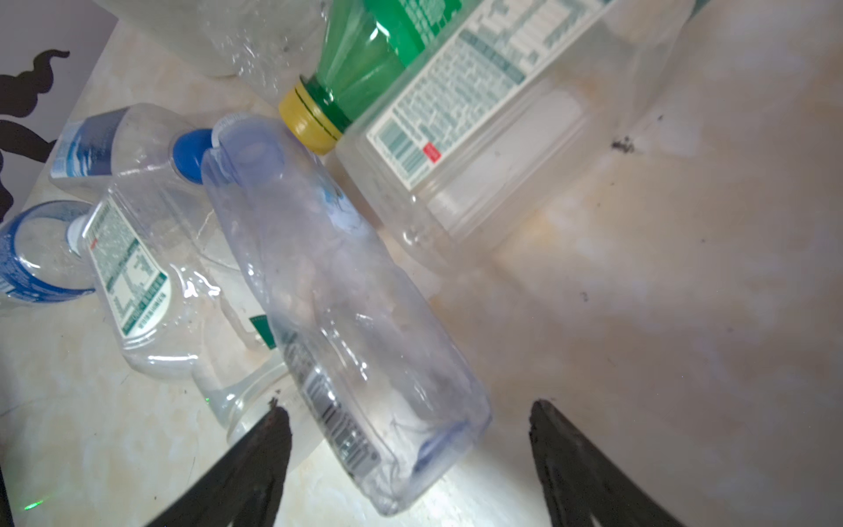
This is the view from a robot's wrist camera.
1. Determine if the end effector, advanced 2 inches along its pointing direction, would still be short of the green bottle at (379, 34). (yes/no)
yes
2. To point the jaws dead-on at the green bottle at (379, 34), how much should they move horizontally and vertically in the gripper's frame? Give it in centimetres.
left 1.0 centimetres; up 10.7 centimetres
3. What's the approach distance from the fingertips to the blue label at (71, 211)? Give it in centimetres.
roughly 13.0 centimetres
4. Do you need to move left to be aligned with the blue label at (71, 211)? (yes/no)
yes
